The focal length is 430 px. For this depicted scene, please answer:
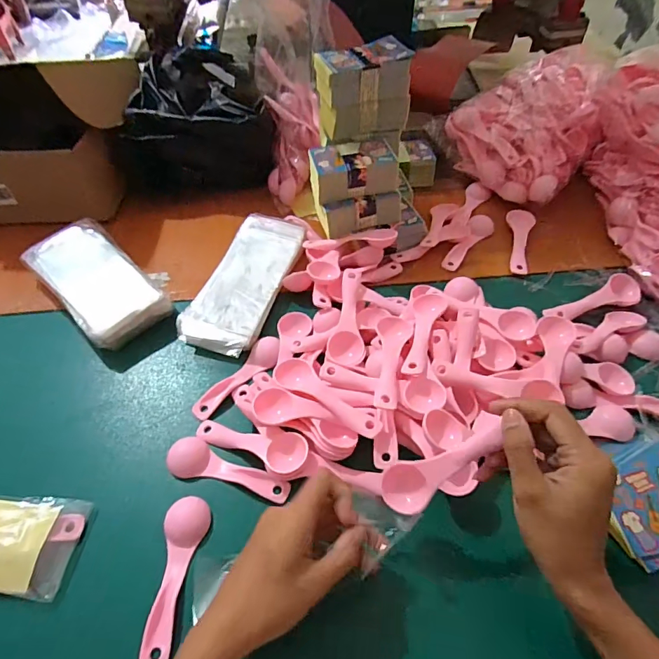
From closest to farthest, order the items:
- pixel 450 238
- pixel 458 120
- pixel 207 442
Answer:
pixel 207 442
pixel 450 238
pixel 458 120

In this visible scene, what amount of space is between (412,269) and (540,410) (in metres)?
0.282

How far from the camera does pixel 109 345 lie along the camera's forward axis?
446 mm

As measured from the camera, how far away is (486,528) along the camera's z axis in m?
0.341

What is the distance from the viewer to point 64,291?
46.6 centimetres

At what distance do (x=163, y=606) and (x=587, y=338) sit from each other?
1.460 feet

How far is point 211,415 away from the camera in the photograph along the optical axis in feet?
1.353

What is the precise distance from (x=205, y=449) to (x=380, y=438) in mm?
156

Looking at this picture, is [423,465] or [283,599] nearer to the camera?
[283,599]

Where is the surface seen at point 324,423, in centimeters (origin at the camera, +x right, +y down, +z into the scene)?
(-0.4, 8.2, 37.7)

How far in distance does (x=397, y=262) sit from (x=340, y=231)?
0.266 feet

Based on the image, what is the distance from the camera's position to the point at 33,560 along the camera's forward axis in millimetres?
325

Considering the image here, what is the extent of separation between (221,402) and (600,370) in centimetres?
37.7

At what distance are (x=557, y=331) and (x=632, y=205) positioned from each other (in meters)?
0.243

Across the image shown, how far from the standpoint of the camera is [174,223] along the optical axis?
591 mm

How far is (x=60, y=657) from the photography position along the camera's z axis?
1.283ft

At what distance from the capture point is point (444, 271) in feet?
1.733

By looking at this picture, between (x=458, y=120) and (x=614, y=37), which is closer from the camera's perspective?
(x=458, y=120)

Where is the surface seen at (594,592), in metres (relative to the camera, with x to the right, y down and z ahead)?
(0.155, 0.155, 0.253)

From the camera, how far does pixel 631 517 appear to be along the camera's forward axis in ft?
1.042

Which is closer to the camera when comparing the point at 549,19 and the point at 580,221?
the point at 580,221

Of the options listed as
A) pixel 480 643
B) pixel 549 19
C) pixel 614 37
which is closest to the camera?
pixel 480 643

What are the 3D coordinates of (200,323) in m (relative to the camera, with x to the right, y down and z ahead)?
(-0.138, -0.006, 0.460)
